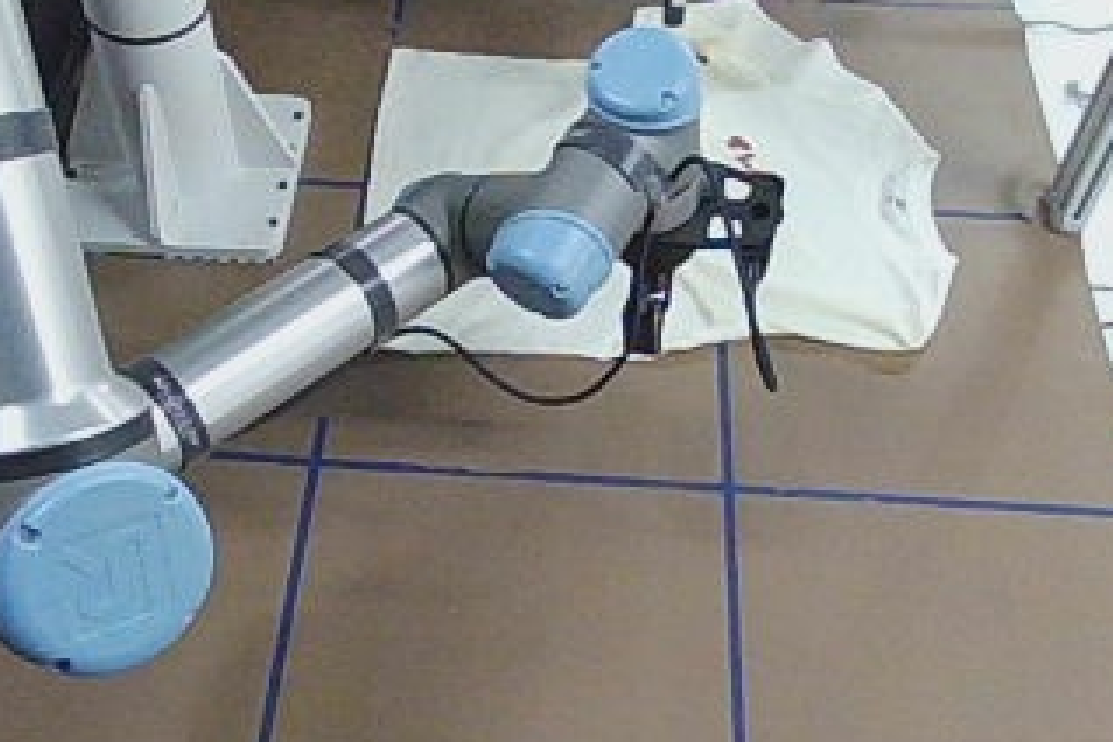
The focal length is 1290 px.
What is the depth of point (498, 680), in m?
1.12
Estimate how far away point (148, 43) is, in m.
1.27
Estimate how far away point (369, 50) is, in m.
1.62
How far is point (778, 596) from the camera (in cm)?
116.9
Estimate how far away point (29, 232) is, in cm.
62.4
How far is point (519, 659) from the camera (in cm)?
112.9
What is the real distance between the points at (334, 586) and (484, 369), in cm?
28.8
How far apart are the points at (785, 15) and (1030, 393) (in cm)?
66.1
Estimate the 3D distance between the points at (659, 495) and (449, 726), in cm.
31.1
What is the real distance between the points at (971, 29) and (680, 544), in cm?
89.7
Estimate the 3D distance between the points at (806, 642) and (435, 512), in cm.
35.8
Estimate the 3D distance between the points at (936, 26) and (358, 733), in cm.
119.4
